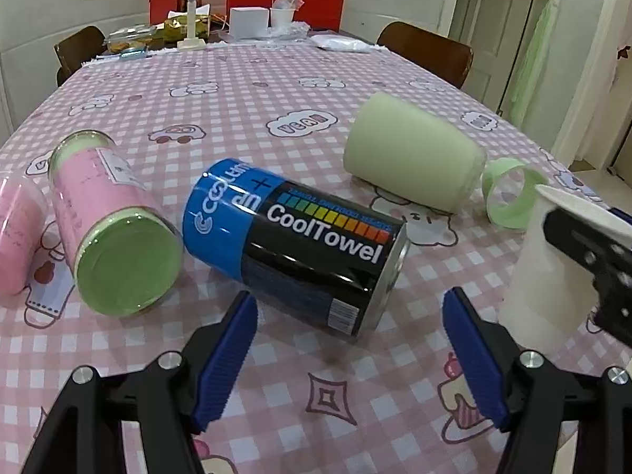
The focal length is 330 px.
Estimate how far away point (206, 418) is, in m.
0.062
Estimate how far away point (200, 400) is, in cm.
6.3
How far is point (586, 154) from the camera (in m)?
2.528
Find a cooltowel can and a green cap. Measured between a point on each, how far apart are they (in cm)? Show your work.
Cooltowel can: pixel (318, 252), depth: about 14.1 cm
Green cap: pixel (127, 261), depth: about 13.4 cm
Gap across the image: about 9.7 cm
Depth gap = 14.1 - 13.4 = 0.7 cm
Distance = sqrt(gap across the image^2 + depth gap^2) = sqrt(9.7^2 + 0.7^2) = 9.7 cm
